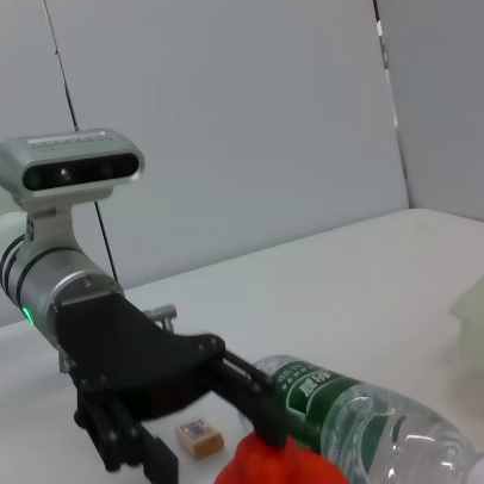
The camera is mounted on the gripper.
[request] Please work out how wide the tan eraser near <199, 436> is.
Options: 0.06 m | 0.03 m
[reply] 0.03 m
[request] How far off is the bottle near <379, 435> from whoever took this picture?
Options: 1.56 m | 0.37 m | 3.20 m | 0.76 m
[reply] 0.37 m
